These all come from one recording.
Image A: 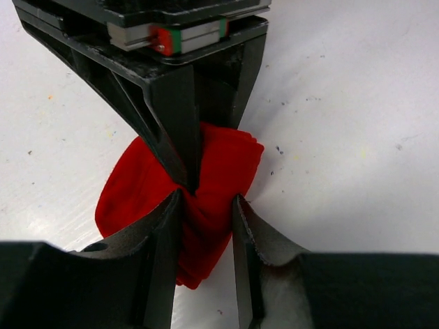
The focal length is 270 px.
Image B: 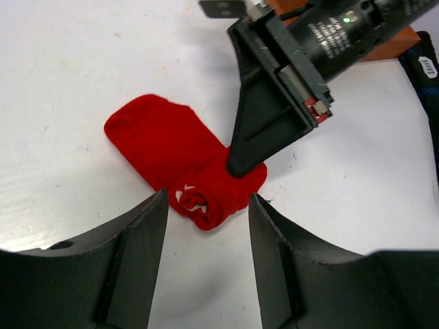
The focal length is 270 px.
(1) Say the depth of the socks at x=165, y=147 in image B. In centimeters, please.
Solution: 23.1 cm from the camera.
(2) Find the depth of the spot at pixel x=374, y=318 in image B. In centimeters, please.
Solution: The camera is 3.6 cm from the spot at pixel x=374, y=318 in image B.
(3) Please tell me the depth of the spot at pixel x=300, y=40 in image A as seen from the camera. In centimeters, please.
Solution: I'd say 20.0 cm.
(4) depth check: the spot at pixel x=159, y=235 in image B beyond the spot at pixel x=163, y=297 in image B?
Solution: No.
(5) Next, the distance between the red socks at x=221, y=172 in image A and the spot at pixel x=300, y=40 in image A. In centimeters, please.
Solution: They're about 12.7 cm apart.
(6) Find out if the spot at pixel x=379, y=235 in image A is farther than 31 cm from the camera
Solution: No.
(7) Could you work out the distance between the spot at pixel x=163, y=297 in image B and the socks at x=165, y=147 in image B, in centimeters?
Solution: It's about 11.8 cm.
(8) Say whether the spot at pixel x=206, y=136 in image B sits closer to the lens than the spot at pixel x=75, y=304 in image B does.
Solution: No.
